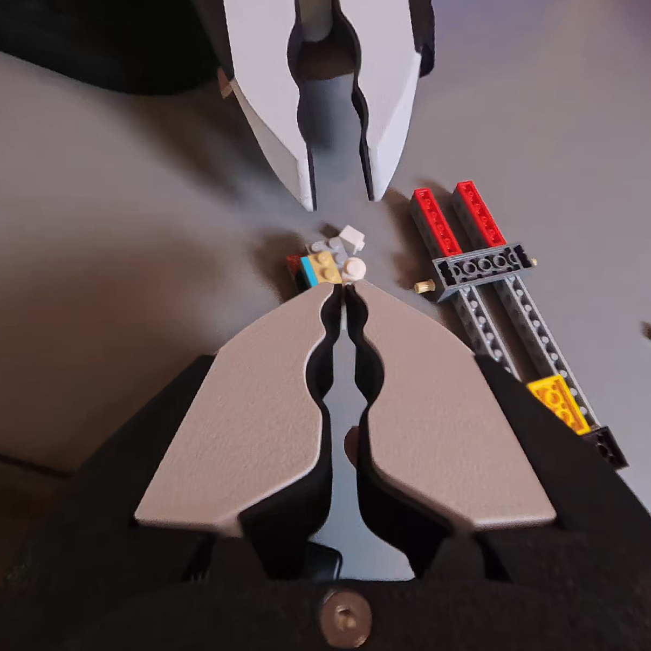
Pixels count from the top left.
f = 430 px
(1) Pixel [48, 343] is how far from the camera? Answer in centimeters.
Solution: 17.6 centimeters
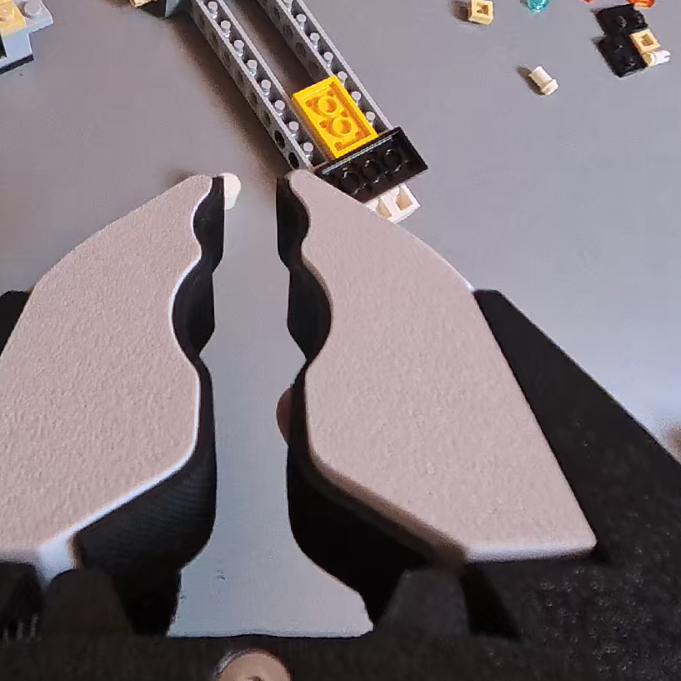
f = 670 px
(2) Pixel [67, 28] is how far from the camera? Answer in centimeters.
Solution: 18.9 centimeters
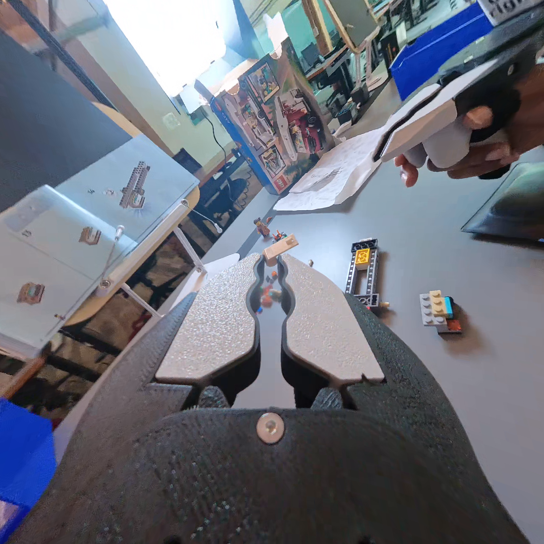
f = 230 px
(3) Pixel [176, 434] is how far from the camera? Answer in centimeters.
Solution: 4.9 centimeters
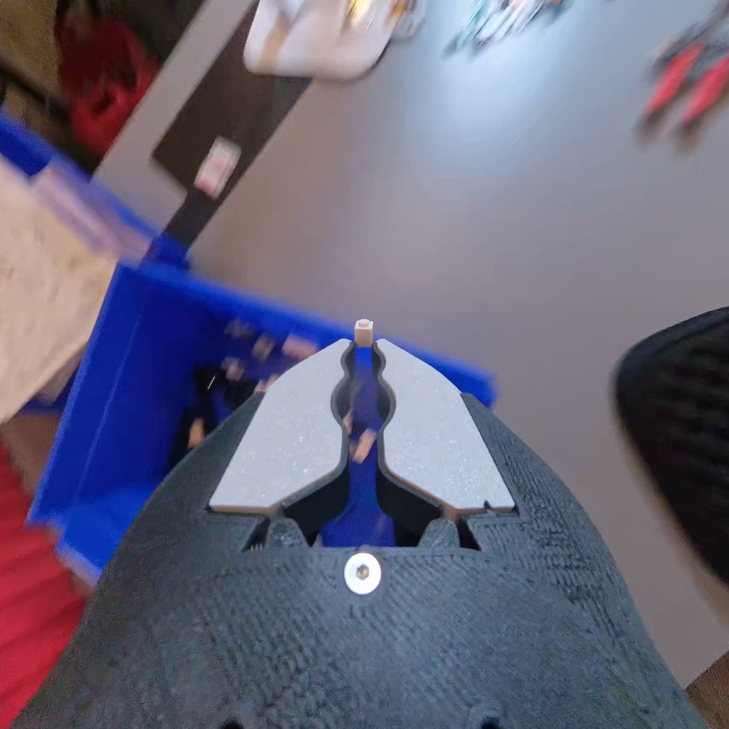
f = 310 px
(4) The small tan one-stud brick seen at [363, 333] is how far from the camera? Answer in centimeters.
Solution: 13.3 centimeters
